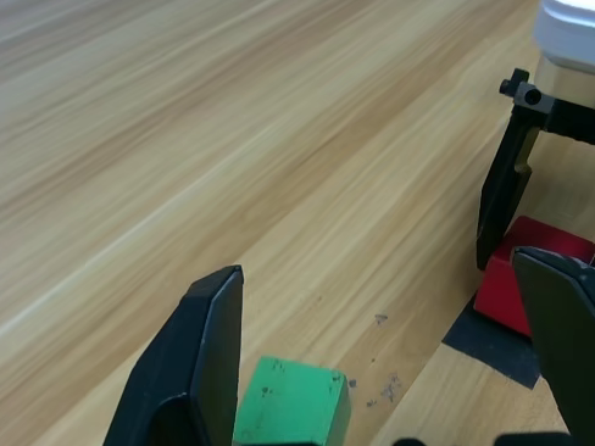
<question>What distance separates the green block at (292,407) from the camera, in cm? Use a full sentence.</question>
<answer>From the viewpoint of this photo, the green block at (292,407) is 19.5 centimetres away.</answer>
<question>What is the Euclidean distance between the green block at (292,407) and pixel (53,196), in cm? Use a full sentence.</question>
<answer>The 3D distance between the green block at (292,407) and pixel (53,196) comes to 29.4 centimetres.</answer>
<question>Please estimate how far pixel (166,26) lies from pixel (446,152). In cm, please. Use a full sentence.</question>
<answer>Pixel (166,26) and pixel (446,152) are 40.4 centimetres apart.</answer>
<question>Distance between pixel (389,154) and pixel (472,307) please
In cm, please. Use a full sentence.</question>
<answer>From pixel (389,154) to pixel (472,307) it is 15.3 centimetres.</answer>
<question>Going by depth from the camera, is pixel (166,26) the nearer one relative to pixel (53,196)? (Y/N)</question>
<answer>N</answer>
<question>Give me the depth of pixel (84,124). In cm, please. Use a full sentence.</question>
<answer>The photo places pixel (84,124) at a depth of 46.7 centimetres.</answer>
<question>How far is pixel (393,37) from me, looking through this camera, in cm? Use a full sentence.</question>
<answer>Pixel (393,37) has a depth from the camera of 50.6 centimetres.</answer>
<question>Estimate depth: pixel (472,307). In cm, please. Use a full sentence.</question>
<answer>From where the picture was taken, pixel (472,307) is about 26.2 centimetres away.</answer>
